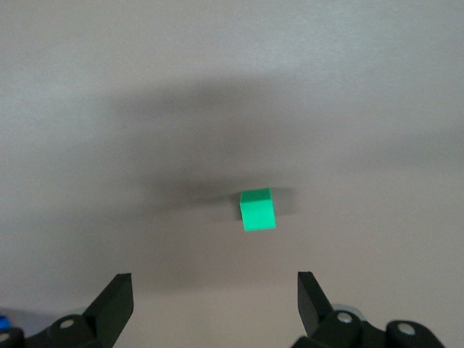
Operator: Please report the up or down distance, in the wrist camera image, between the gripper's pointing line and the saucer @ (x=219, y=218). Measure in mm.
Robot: saucer not found
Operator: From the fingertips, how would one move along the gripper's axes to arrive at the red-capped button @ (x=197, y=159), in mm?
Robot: not in frame
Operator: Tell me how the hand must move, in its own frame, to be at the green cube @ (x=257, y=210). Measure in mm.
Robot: 40 to the right, 1 up and 158 forward
